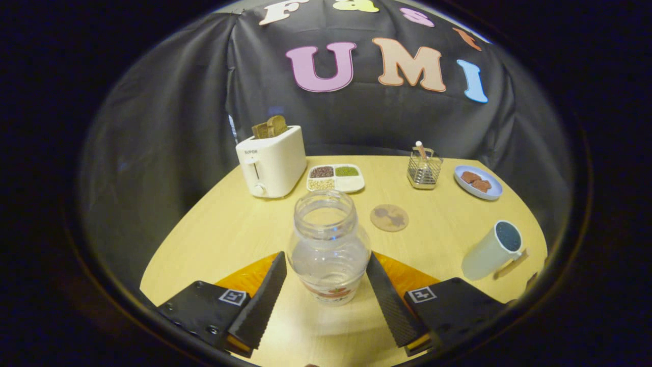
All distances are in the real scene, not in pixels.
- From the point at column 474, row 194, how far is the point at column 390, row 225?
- 0.32 metres.
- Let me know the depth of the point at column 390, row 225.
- 0.30 metres.
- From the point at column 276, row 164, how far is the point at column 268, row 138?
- 0.07 metres.
